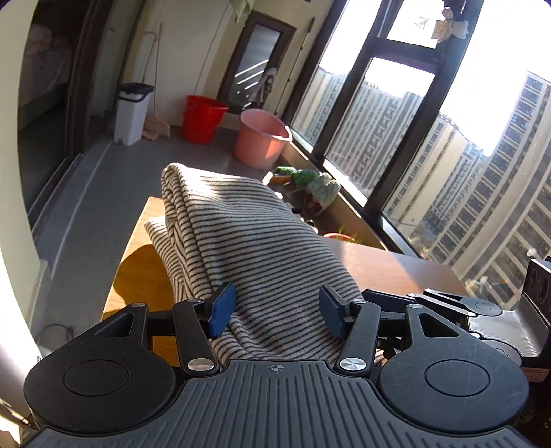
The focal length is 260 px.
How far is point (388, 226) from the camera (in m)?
1.293
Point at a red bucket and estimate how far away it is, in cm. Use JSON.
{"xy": [203, 114], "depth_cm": 173.1}
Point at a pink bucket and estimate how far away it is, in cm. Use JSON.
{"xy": [264, 135], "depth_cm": 173.1}
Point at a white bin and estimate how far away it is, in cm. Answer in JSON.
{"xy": [134, 95], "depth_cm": 127.1}
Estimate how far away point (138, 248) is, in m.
0.221
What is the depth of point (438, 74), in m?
0.948
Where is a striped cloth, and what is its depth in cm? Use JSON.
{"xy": [224, 227], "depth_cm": 16.7}
